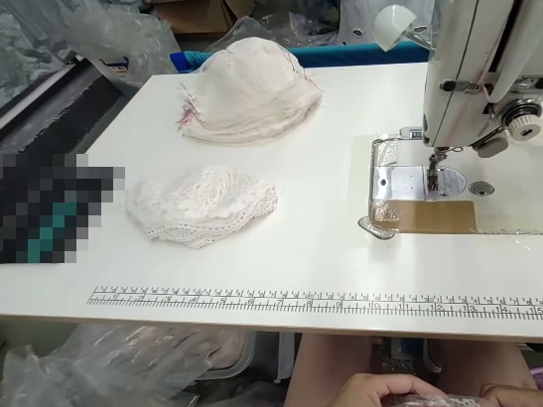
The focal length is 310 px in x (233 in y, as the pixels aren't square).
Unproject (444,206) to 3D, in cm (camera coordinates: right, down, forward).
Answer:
(17.1, 0.2, 28.8)

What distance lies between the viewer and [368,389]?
0.187 metres

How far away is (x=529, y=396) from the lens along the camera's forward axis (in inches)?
6.04

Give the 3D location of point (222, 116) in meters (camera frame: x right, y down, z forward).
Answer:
(-0.052, -0.133, 0.432)

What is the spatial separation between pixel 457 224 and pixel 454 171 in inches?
3.65

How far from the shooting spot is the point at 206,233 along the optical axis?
31.7 cm

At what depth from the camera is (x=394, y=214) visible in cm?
29.5

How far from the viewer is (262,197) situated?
0.329 metres

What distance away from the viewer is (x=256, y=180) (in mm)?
349

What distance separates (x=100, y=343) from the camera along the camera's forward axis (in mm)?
786

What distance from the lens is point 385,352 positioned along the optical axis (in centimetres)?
80.8

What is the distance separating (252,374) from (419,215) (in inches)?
34.76

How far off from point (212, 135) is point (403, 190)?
0.259m

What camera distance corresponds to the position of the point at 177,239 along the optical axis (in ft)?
1.052

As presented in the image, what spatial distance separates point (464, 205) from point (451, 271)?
0.320 ft

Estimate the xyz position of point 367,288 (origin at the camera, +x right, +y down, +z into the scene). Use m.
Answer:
(0.080, 0.094, 0.240)
